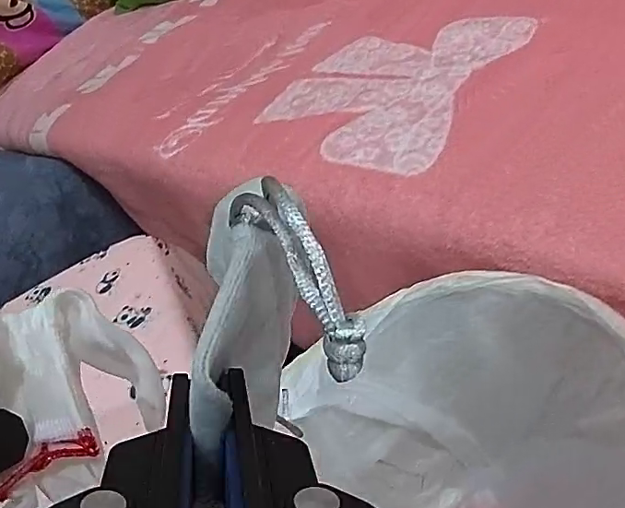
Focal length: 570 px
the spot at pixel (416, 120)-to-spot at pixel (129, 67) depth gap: 38.8 centimeters
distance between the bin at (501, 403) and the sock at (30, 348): 34.8 centimeters
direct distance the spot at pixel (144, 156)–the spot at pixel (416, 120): 30.7 centimeters
